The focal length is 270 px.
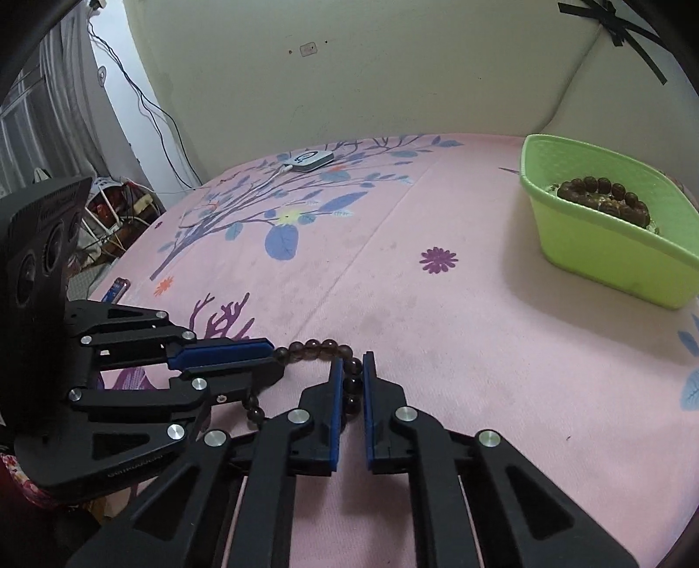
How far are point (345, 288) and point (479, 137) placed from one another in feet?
1.147

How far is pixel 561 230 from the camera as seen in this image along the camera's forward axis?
0.354 feet

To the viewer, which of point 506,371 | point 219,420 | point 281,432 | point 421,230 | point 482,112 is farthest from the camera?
point 482,112

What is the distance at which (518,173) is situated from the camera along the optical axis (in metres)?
0.234

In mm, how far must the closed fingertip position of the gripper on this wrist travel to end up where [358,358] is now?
7

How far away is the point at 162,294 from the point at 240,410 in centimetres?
20.4

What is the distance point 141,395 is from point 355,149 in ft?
1.508

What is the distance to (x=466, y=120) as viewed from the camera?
1.047 feet

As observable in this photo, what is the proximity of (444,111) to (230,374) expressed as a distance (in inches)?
17.22

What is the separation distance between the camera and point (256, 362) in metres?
0.125

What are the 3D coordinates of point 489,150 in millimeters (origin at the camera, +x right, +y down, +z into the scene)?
(192, -203, 295)

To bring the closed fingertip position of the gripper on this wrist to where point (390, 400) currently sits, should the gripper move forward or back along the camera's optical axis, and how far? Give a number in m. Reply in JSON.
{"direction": "back", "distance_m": 0.041}

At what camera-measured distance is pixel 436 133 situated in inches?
14.23

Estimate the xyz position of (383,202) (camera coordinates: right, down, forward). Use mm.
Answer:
(30, -90, 241)

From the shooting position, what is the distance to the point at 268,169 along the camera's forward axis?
0.476 m

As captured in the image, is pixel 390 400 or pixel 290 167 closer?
pixel 390 400

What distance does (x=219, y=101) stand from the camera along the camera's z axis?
1.484ft

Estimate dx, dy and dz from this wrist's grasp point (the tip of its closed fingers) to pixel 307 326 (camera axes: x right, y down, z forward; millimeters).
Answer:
(-27, -19, 29)

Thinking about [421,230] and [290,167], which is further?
[290,167]

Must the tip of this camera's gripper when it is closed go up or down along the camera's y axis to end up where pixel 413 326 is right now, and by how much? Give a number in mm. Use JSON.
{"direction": "up", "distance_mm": 21}

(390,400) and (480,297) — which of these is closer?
(390,400)

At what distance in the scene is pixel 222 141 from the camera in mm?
554

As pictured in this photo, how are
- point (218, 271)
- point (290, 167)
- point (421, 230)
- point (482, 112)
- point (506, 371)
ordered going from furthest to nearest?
point (290, 167) → point (482, 112) → point (218, 271) → point (421, 230) → point (506, 371)

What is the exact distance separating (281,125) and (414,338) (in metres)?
0.539

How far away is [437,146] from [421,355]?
0.346 metres

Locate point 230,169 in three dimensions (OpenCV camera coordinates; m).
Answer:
(-0.327, -0.349, 0.616)

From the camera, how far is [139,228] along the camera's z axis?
0.616 metres
